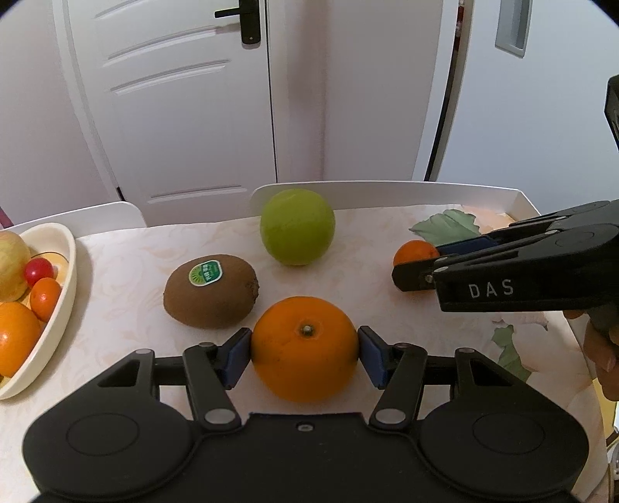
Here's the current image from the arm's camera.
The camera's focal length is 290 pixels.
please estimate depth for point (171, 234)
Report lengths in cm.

24 cm

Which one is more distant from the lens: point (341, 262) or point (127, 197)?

point (127, 197)

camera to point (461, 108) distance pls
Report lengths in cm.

24 cm

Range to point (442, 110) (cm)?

26 cm

